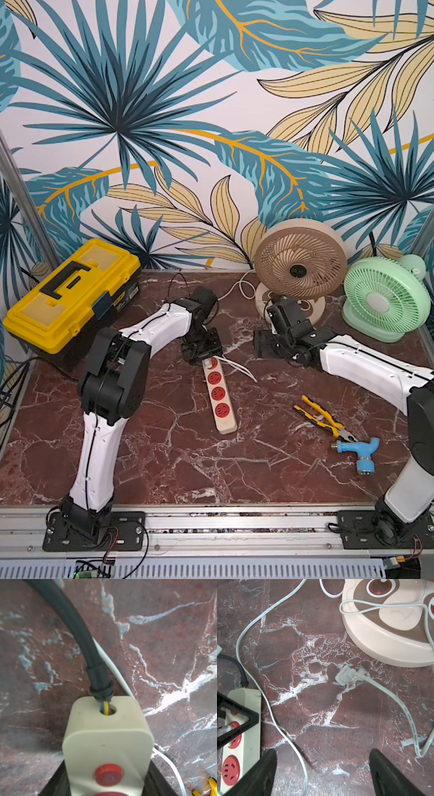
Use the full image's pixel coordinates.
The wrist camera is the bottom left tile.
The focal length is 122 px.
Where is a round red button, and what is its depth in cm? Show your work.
Position in the image: (108, 774)
Endpoints: (94, 775), (123, 775)
Span in the image = 123 - 94 = 29 px
Real span: about 1.6 cm
Depth = focal length * real span / span in the image = 122 * 1.6 / 29 = 6.7 cm
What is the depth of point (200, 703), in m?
0.123
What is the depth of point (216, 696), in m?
0.127
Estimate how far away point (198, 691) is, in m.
0.115
